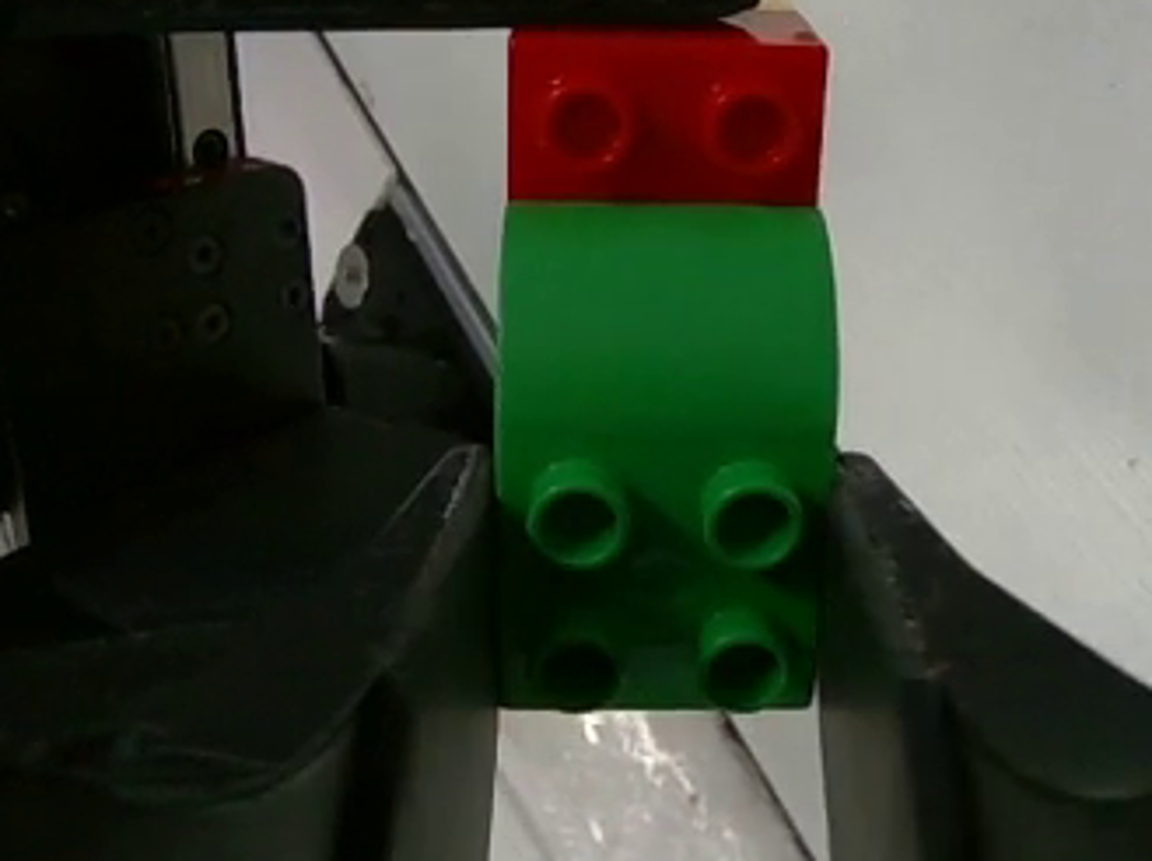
would the green brick located at 670,327 be more than 2 cm across
Return a boolean.
=> True
How long is the green brick located at 670,327, measured along its longest visible side in cm? Roughly is fine.
=> I'd put the green brick located at 670,327 at 5 cm.
